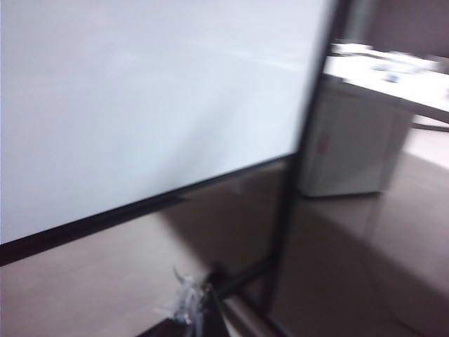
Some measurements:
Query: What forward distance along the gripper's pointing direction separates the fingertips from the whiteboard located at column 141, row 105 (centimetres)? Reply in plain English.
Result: Projected onto the approach axis, the distance from the fingertips to the whiteboard located at column 141, row 105 comes to 37.3 cm.
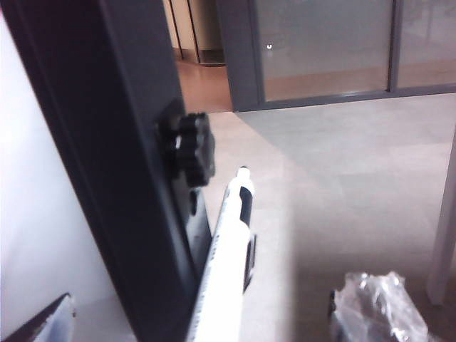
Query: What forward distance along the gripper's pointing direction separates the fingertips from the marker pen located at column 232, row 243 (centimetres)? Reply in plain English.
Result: Projected onto the approach axis, the distance from the fingertips to the marker pen located at column 232, row 243 comes to 3.4 cm.
